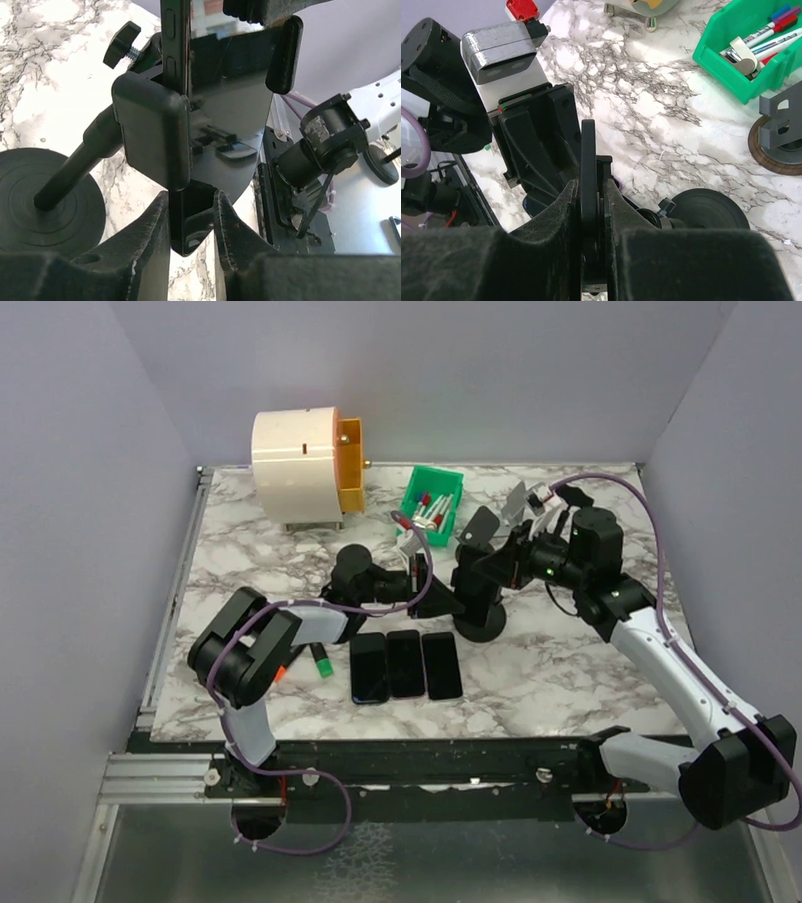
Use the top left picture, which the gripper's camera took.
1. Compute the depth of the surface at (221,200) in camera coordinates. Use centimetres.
13 centimetres or so.
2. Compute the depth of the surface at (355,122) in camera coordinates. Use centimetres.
40 centimetres or so.
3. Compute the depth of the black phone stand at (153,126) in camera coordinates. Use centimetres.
9 centimetres or so.
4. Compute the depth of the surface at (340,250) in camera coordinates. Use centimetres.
48 centimetres or so.
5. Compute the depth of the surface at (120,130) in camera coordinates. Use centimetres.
17 centimetres or so.
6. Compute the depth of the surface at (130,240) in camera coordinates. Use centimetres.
9 centimetres or so.
